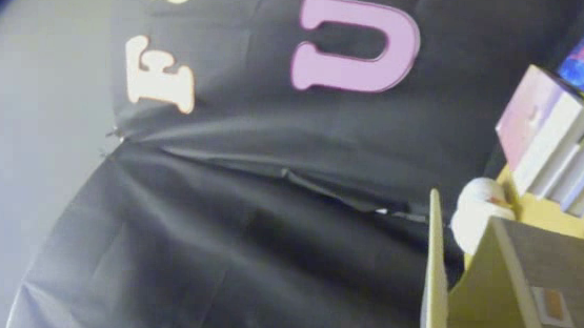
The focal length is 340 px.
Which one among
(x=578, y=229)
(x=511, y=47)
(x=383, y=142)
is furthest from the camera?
(x=383, y=142)

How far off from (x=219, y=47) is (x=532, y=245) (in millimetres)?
912

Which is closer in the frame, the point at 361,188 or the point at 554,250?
the point at 554,250

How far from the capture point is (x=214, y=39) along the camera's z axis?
34.99 inches

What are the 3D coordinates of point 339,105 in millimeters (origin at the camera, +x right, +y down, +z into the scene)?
(116, -178, 912)

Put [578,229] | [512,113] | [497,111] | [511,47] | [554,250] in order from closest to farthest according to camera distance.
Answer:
[554,250]
[578,229]
[512,113]
[511,47]
[497,111]

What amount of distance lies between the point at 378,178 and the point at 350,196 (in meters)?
0.107

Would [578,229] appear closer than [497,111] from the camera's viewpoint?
Yes

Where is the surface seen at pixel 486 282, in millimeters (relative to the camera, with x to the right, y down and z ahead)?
(208, 146, 311)

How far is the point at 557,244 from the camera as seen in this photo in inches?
9.55

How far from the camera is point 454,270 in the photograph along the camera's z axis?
89.0cm

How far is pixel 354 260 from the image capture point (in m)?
0.905

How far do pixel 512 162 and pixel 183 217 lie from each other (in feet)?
2.816

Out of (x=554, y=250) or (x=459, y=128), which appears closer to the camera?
(x=554, y=250)

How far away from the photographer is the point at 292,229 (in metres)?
0.982

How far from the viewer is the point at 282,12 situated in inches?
30.97

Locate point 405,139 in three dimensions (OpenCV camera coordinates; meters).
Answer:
(0.301, -0.082, 0.904)

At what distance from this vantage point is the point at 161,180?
1097 millimetres

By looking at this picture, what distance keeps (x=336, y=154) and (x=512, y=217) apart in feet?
1.885

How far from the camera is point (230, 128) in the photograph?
1.066 metres

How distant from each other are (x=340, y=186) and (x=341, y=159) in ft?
0.349

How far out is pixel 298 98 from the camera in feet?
3.078

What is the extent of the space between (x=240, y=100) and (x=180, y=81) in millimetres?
224
